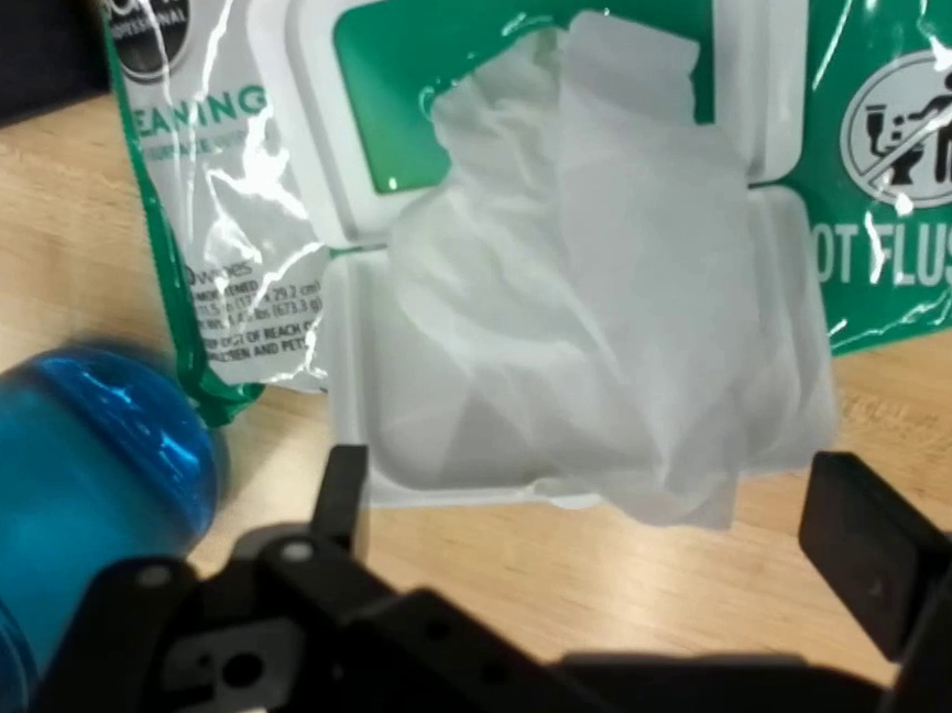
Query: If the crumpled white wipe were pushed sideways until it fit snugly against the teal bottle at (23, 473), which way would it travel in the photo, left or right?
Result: Left
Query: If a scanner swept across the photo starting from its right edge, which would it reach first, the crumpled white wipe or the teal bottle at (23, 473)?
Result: The crumpled white wipe
